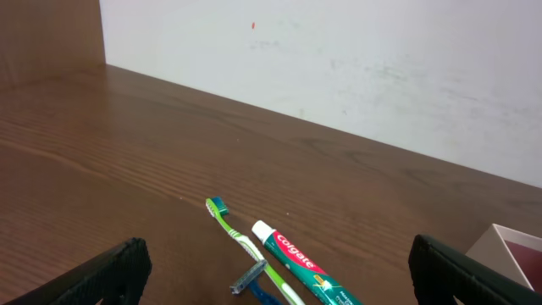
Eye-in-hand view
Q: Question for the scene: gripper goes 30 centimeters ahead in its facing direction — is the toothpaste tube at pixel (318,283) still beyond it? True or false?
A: false
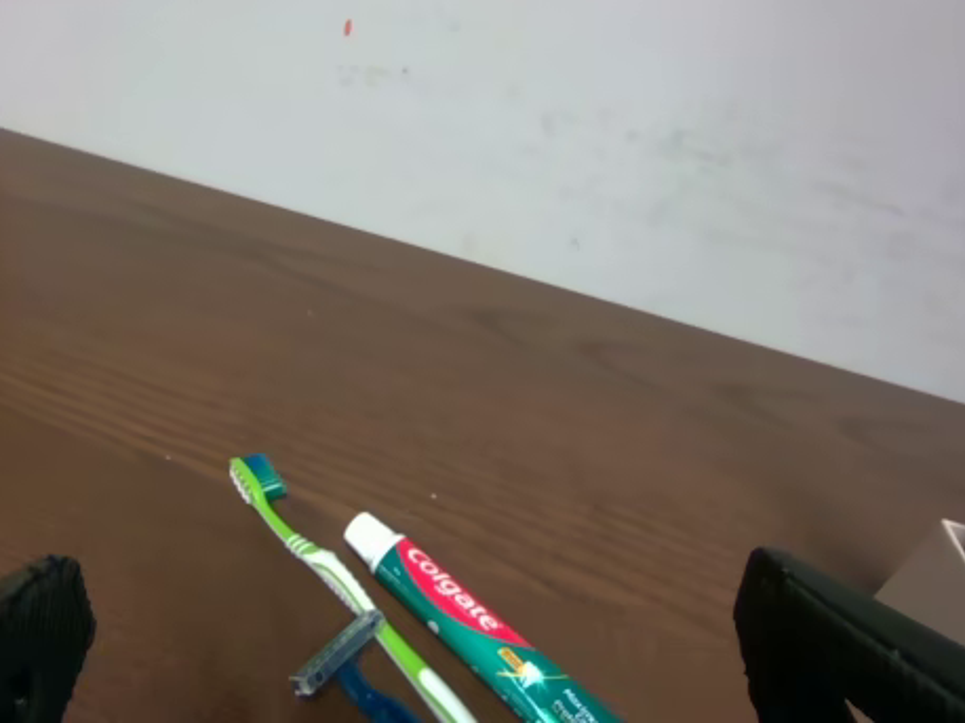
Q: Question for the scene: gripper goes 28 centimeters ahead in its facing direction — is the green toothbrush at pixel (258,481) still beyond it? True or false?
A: false
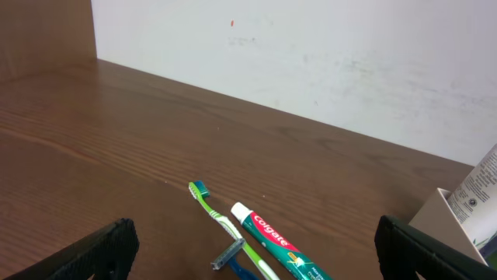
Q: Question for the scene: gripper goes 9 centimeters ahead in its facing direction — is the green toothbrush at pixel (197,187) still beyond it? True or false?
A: true
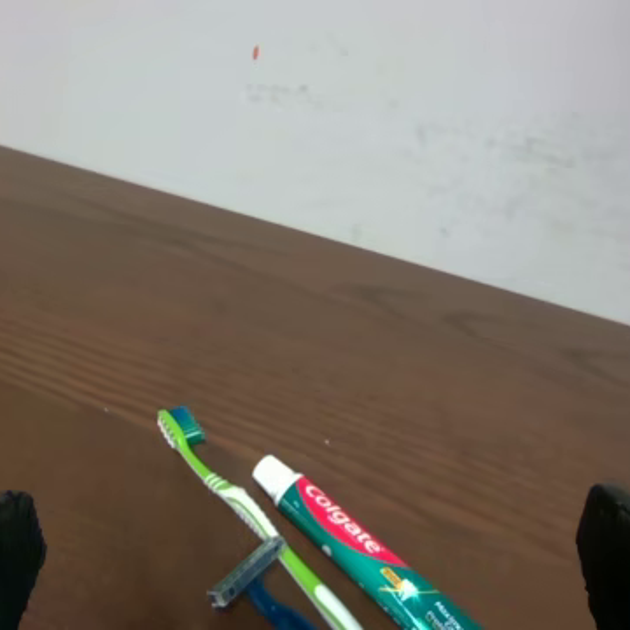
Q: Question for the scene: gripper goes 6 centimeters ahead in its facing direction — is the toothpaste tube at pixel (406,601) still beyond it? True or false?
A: true
